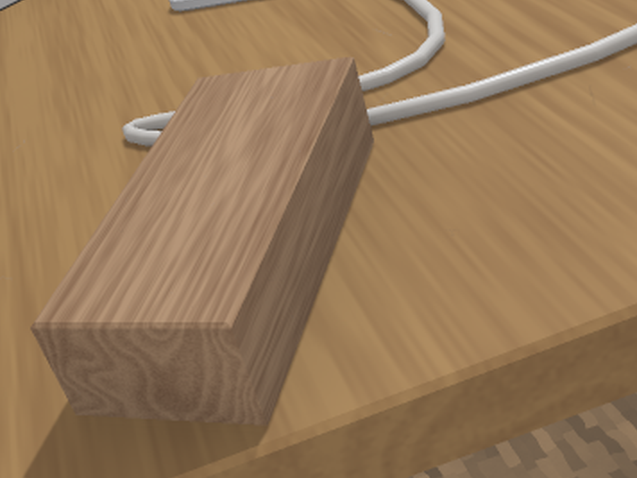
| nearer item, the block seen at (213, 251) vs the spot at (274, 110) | the block seen at (213, 251) |
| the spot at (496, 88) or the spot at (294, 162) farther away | the spot at (496, 88) |
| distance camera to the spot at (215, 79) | 0.344 m |
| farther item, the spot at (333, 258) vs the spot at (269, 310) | the spot at (333, 258) |
